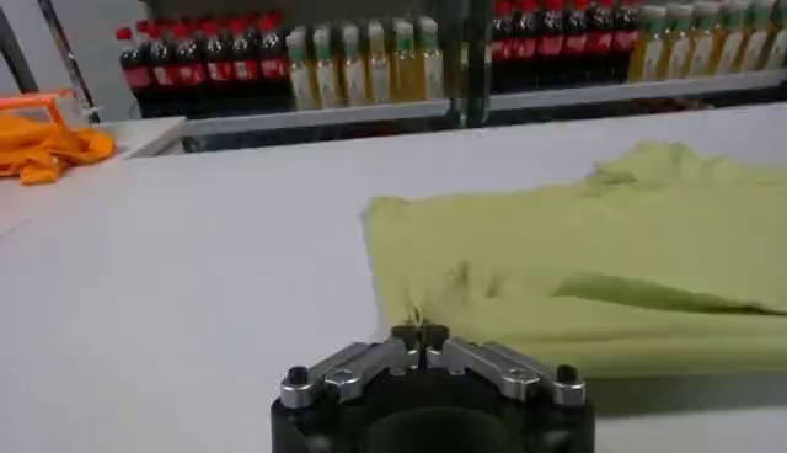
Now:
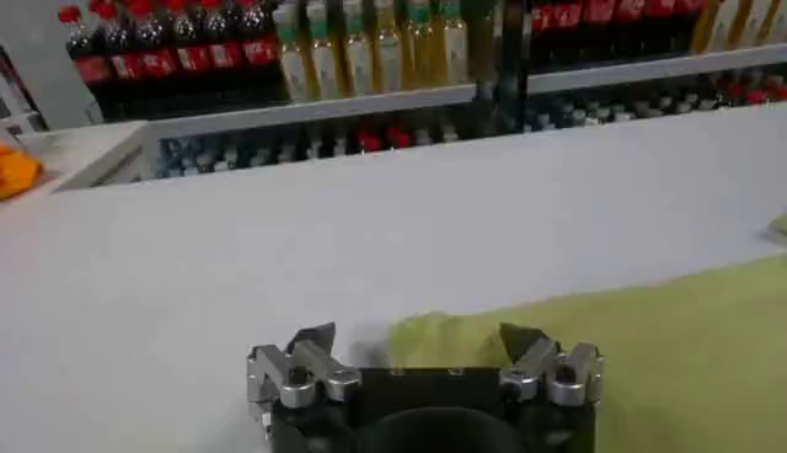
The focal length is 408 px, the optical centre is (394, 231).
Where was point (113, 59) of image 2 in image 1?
[155, 70]
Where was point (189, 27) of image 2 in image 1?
[219, 47]
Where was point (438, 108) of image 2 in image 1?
[418, 119]
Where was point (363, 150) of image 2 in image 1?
hidden
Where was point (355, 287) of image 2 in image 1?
[333, 203]
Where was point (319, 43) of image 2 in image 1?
[322, 63]
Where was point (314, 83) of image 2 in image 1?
[317, 94]
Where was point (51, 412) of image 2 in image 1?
[164, 248]
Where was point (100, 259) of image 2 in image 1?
[172, 191]
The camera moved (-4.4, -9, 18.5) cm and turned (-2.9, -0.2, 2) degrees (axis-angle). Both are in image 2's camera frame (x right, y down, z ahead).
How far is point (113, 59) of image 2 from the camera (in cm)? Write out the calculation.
Match in image 1: (155, 70)
Lens distortion: small
Without the rotation = (155, 70) rotated by (2.9, 0.2, -2) degrees = (146, 55)
Parallax in x = 146 - 113 = 33 px
Pixels from centre = 146 - 394 = -248 px
Depth = (focal length · move right - pixels from centre · move ahead) / parallax = (408 · (-4.4) - (-248) · 18.5) / 33 = (-1795.2 - (-4588)) / 33 = 2792.8 / 33 = 84.6 cm
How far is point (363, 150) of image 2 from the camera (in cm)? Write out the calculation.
Match in image 1: hidden, so can't triangulate
Depth by eye ≈ 102.9 cm
